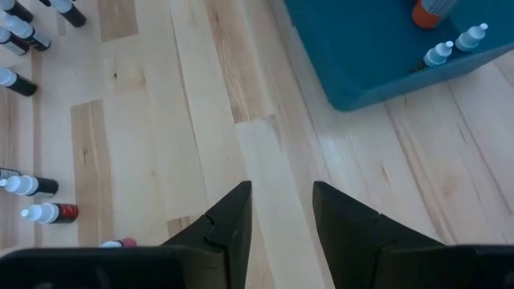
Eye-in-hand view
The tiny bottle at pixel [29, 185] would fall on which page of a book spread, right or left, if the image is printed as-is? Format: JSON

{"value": "left"}

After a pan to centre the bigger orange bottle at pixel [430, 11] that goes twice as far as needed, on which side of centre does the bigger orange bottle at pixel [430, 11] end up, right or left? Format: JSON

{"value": "left"}

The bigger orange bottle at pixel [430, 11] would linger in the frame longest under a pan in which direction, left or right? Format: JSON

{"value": "right"}

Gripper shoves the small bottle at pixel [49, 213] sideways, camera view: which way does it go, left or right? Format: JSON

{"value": "left"}

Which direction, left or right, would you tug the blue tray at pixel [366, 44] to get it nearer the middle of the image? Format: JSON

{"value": "left"}

